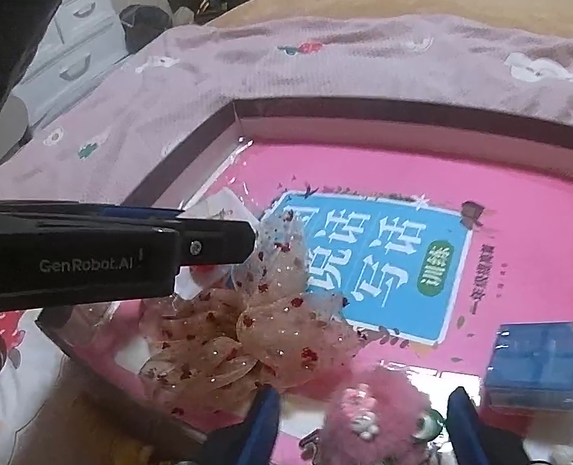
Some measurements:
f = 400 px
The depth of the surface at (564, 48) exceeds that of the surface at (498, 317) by 6.6 inches.
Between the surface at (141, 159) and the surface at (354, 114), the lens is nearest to the surface at (354, 114).
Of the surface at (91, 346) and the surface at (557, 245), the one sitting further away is the surface at (91, 346).
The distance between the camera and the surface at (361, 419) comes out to 4.5 inches.
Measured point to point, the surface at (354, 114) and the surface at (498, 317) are 7.0 inches apart.
